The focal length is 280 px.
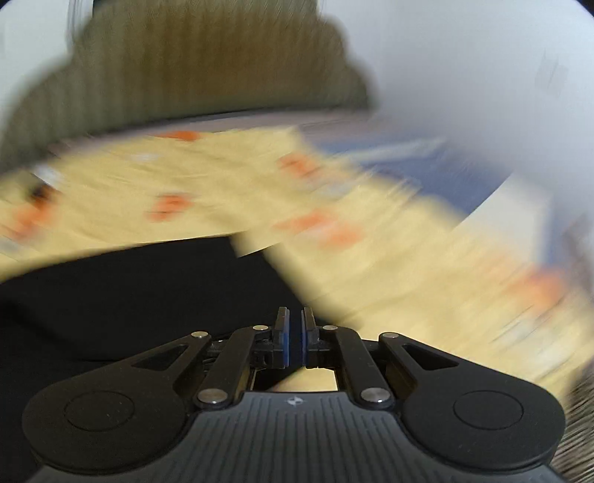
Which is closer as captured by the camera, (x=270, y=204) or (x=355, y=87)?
(x=270, y=204)

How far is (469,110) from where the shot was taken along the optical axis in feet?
3.951

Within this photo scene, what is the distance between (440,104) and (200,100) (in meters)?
1.323

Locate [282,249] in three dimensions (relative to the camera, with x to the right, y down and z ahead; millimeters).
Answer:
(-17, -1, 309)

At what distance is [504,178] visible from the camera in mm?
1070

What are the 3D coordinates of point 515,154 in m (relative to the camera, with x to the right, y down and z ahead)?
(1.196, -0.529, 1.100)

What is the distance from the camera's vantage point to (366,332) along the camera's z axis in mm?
231

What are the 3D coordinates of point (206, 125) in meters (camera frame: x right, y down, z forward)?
(-0.347, -0.478, 0.944)

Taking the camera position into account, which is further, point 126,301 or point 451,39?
point 451,39

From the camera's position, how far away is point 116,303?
209 mm

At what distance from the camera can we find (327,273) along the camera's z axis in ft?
0.934

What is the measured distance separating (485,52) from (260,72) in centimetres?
126.9

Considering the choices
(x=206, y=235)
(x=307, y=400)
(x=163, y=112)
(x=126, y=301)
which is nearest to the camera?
(x=307, y=400)

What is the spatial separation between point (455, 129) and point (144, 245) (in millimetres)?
1676

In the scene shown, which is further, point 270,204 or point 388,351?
point 270,204

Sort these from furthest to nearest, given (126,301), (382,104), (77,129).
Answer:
1. (382,104)
2. (77,129)
3. (126,301)

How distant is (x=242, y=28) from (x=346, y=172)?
984 mm

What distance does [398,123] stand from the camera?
1.568 metres

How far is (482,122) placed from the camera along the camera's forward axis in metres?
1.181

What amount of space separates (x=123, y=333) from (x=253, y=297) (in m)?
0.119

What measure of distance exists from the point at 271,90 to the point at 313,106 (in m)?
0.343

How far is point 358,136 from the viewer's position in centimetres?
103.1

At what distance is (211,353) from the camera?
82 mm
